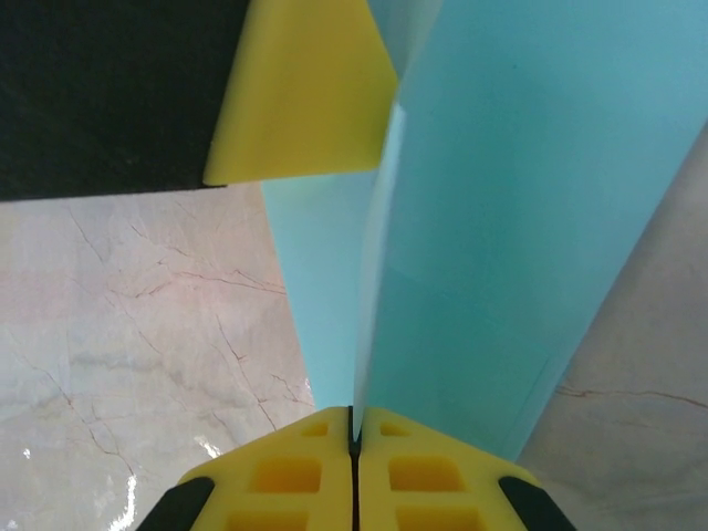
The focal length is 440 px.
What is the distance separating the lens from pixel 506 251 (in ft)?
0.300

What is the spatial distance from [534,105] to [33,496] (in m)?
0.266

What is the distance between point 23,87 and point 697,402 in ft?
0.350

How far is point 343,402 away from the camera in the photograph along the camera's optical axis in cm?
11.4

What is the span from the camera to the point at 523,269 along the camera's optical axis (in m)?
0.090

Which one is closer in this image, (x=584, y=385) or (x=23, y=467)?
(x=584, y=385)

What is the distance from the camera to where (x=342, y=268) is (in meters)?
0.114

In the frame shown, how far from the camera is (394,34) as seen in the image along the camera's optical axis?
0.105 meters

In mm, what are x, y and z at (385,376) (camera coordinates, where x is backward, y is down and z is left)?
(-108, 27, -9)

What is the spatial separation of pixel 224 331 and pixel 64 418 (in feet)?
0.370

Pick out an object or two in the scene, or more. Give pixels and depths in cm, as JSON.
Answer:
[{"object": "sheet", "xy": [520, 221], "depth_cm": 8.9}]

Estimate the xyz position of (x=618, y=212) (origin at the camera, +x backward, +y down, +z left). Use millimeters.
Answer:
(-81, -10, -51)

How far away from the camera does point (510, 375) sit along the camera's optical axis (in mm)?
92

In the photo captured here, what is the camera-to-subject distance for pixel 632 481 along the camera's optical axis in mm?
80

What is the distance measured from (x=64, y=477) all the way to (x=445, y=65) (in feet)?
0.735

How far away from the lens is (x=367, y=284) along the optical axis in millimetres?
108

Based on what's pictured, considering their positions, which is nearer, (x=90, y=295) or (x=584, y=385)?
(x=584, y=385)

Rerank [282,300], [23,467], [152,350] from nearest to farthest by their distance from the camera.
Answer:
[282,300]
[152,350]
[23,467]
